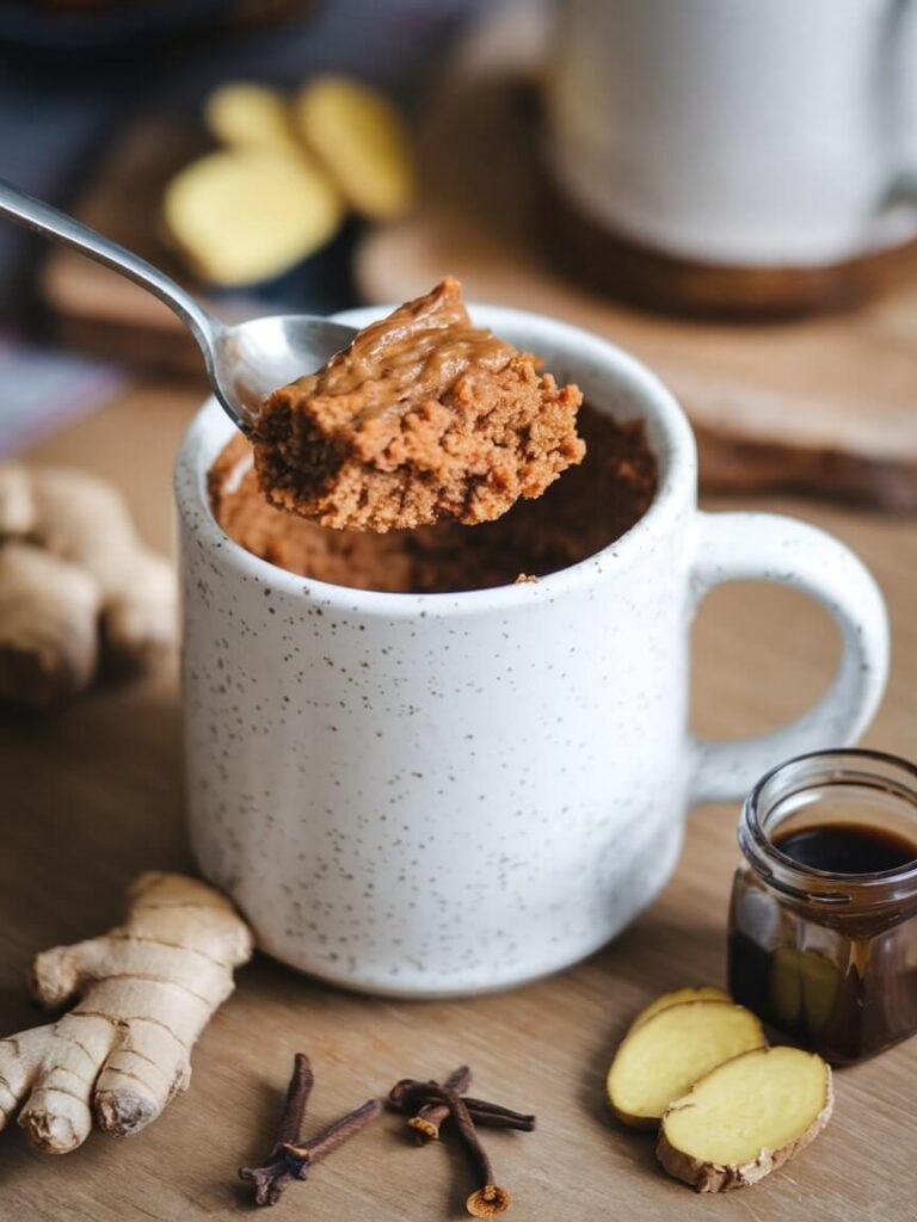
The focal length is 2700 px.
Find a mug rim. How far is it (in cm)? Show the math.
Location: (490, 597)
Endpoints: (196, 530), (695, 446)
Span in the image = √((695 − 196)² + (530 − 446)²) = 506 px
Physical span ≈ 7.8 cm
Depth = focal length × physical span ÷ span in the image = 2700 × 7.8 ÷ 506 = 41.6 cm
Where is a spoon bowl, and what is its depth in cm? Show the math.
Location: (268, 358)
Endpoints: (213, 387), (342, 322)
Span in the image = √((342 − 213)² + (387 − 322)²) = 144 px
Physical span ≈ 2.3 cm
Depth = focal length × physical span ÷ span in the image = 2700 × 2.3 ÷ 144 = 43.1 cm
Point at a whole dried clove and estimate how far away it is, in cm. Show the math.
Location: (290, 1139)
Endpoints: (254, 1201), (370, 1099)
Span in the image = √((370 − 254)² + (1201 − 1099)²) = 154 px
Physical span ≈ 2.3 cm
Depth = focal length × physical span ÷ span in the image = 2700 × 2.3 ÷ 154 = 40.3 cm
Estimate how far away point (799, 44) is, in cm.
53.5
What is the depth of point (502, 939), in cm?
43.0
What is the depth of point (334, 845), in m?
0.418
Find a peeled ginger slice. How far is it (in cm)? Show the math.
Location: (746, 1118)
Endpoints: (665, 1167), (829, 1068)
Span in the image = √((829 − 665)² + (1167 − 1068)²) = 192 px
Physical span ≈ 2.9 cm
Depth = focal length × physical span ÷ span in the image = 2700 × 2.9 ÷ 192 = 40.8 cm
